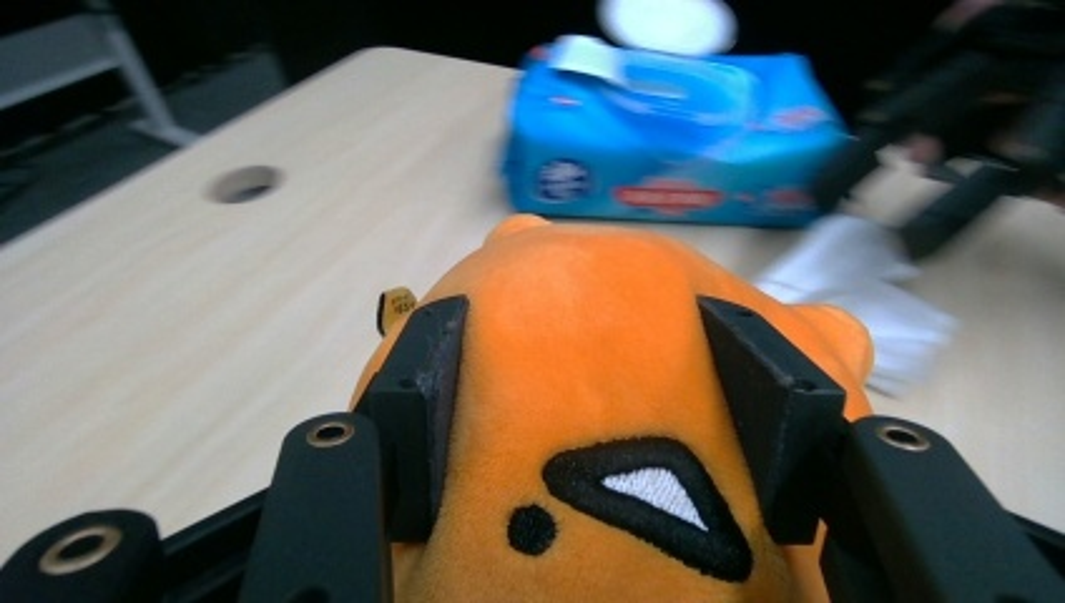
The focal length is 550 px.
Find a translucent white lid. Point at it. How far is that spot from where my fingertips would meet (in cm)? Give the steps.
Where the fingertips would meet: pixel (578, 338), depth ≈ 11.4 cm
Translucent white lid: pixel (686, 28), depth ≈ 37.5 cm
Forward = object depth − fingertip depth = 37.5 − 11.4 = 26.1 cm
Right of the fingertips ≈ 9.7 cm
Down from the fingertips ≈ -19.6 cm
Total distance = √(forward² + right² + down²) = √(26.1² + 9.7² + (-19.6)²) = 34.1 cm
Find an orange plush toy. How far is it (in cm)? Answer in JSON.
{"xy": [596, 508], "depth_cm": 7.4}
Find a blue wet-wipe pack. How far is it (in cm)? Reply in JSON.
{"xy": [659, 136], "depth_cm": 30.3}
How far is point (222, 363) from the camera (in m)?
0.272
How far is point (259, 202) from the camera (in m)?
0.370
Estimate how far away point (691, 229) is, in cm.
33.4
